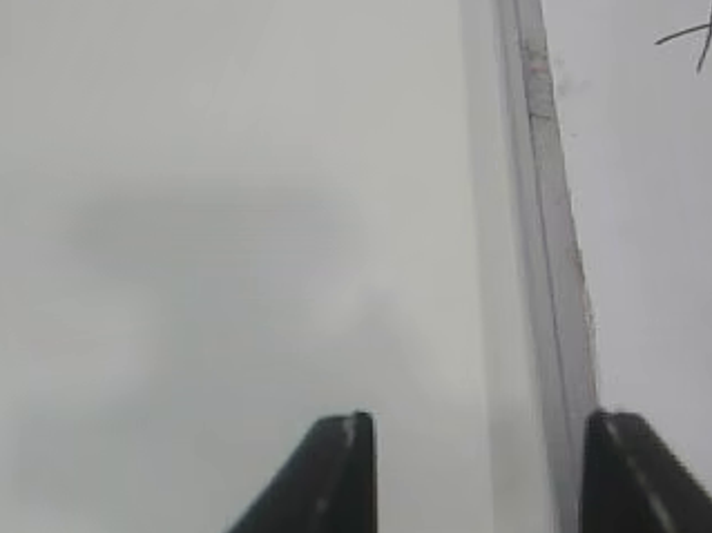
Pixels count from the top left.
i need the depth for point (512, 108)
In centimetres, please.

Around 43.1 centimetres.

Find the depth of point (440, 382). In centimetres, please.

Approximately 36.7 centimetres.

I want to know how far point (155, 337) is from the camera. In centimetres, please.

About 38.8 centimetres from the camera.

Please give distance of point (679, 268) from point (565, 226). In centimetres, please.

Around 4.4 centimetres, point to point.

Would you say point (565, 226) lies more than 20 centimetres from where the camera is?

yep

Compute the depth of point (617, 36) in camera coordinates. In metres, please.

About 0.447 metres from the camera.

